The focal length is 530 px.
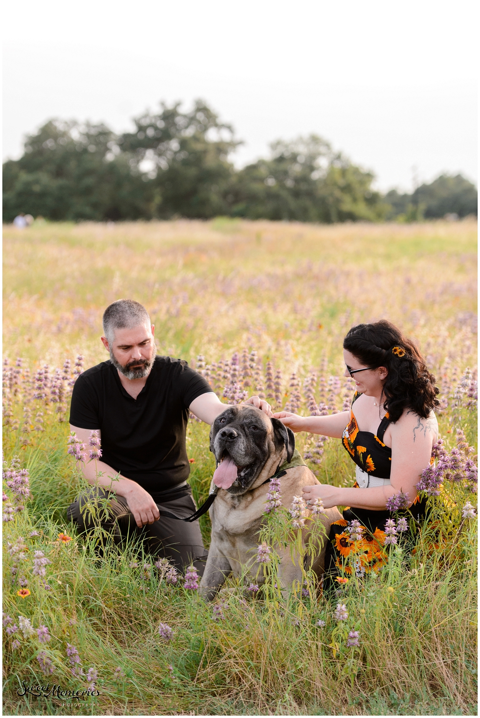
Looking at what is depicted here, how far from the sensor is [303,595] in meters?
2.66

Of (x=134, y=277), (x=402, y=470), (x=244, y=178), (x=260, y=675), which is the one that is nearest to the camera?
(x=260, y=675)

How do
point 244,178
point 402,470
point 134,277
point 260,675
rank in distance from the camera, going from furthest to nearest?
1. point 244,178
2. point 134,277
3. point 402,470
4. point 260,675

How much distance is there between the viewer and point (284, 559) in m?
2.73

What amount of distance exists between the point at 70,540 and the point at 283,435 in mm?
1284

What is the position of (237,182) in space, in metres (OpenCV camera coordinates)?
(-0.20, -16.40, 49.31)

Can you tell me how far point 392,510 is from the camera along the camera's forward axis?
2.74 metres

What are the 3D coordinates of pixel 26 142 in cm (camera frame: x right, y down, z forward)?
(-2028, -2057, 5047)

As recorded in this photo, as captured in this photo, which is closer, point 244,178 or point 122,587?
point 122,587

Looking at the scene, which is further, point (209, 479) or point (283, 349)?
point (283, 349)

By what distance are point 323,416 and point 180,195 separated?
1856 inches

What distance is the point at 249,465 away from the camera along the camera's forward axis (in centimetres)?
280

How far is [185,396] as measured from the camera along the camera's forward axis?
369 centimetres

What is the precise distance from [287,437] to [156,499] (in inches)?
52.0

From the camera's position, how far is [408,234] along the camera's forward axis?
2053 cm

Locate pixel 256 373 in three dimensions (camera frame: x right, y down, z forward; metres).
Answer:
(0.14, 0.13, 4.63)

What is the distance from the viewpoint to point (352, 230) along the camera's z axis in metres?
23.3

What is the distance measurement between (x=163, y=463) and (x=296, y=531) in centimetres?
134

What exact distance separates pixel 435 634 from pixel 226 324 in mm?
5595

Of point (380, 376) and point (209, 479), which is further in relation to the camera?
point (209, 479)

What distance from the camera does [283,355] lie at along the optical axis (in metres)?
6.12

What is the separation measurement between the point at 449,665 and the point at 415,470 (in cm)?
91

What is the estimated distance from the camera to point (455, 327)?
26.6 feet
